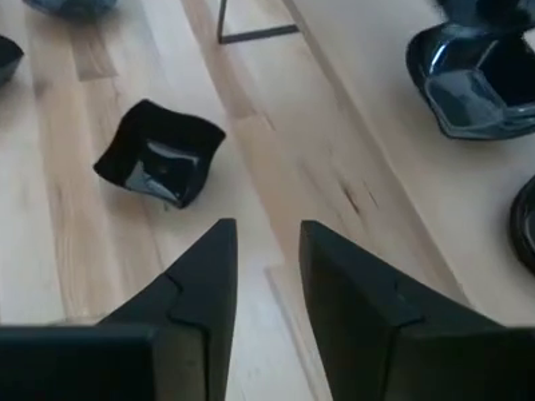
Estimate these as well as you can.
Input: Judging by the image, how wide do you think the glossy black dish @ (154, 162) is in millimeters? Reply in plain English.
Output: Just about 85 mm.
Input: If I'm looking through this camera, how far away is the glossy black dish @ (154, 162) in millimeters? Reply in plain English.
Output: Roughly 392 mm.
